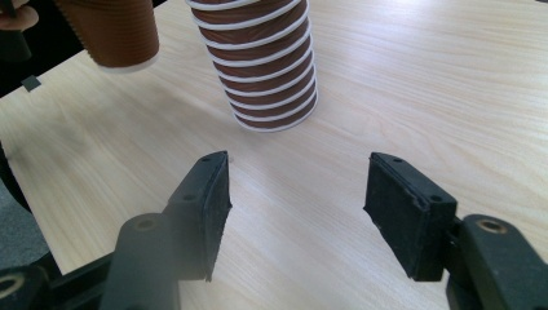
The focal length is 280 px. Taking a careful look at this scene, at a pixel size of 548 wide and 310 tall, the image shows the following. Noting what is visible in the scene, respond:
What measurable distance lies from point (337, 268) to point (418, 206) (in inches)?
4.53

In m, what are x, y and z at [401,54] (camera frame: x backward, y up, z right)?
(-0.288, 0.104, 0.133)

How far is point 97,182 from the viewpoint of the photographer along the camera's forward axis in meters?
0.265

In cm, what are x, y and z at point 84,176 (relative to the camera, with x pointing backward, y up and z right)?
(-27.4, -2.0, -18.5)

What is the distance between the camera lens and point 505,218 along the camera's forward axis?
17.1 centimetres

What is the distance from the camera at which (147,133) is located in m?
0.294

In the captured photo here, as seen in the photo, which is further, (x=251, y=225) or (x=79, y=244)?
(x=79, y=244)

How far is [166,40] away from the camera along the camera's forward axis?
0.421m

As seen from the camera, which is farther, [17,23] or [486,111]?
[17,23]

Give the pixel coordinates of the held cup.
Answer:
(113, 32)

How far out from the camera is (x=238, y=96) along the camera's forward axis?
0.770ft

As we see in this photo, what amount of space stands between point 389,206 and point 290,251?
0.365 ft

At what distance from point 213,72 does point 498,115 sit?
28.5 cm

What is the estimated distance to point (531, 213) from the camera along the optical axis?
6.69 inches

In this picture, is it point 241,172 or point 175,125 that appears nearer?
point 241,172

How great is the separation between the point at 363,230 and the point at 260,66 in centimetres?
13.6

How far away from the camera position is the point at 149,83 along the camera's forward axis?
35.5 cm

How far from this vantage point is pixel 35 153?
0.315 meters
